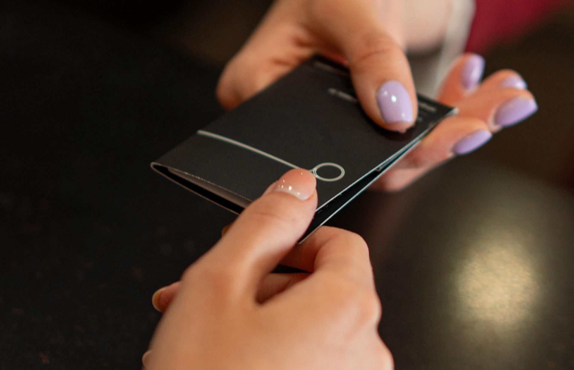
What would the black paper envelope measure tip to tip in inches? 4.3 inches.
